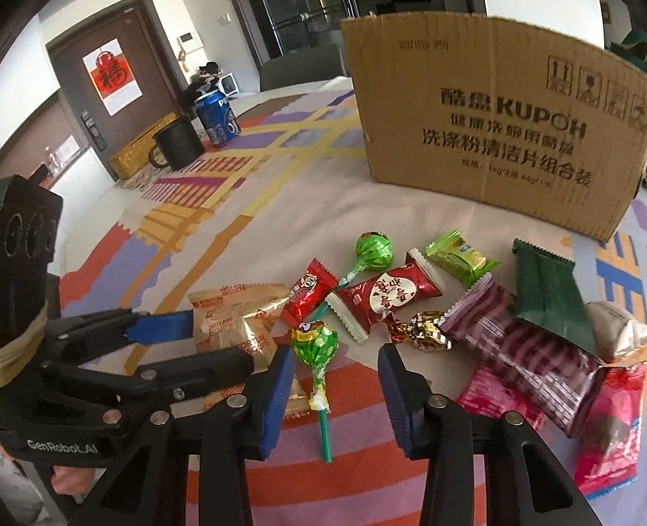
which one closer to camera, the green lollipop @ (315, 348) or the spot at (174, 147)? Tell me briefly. It's the green lollipop @ (315, 348).
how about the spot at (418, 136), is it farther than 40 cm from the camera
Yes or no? no
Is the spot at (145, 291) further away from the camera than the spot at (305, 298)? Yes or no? yes
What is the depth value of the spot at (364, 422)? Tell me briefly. It's roughly 11.6 cm from the lens.
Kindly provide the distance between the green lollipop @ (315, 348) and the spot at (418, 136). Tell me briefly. My estimate is 16.3 cm.
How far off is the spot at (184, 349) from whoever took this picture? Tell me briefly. 17.3 cm.
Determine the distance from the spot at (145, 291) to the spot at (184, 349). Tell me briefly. The distance is about 11.0 cm.
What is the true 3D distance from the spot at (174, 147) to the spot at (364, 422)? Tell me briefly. 53.6 cm or so.
